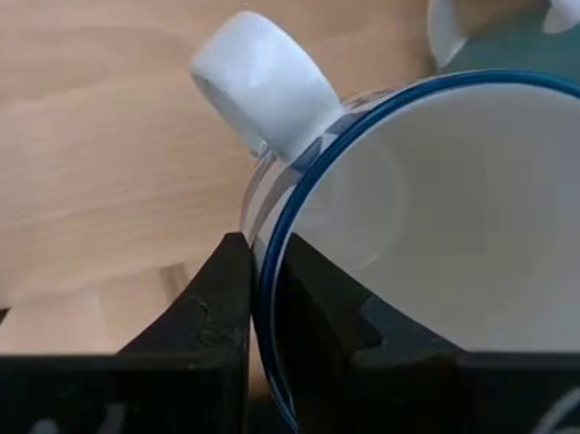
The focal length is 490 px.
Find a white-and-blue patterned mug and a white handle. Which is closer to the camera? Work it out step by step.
White-and-blue patterned mug: pixel (477, 185), depth: about 13.0 cm
White handle: pixel (261, 82), depth: about 8.7 cm
Depths: 8.7 < 13.0
Answer: white handle
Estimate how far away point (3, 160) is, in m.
0.215
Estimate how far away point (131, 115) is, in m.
0.223
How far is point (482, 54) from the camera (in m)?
0.199
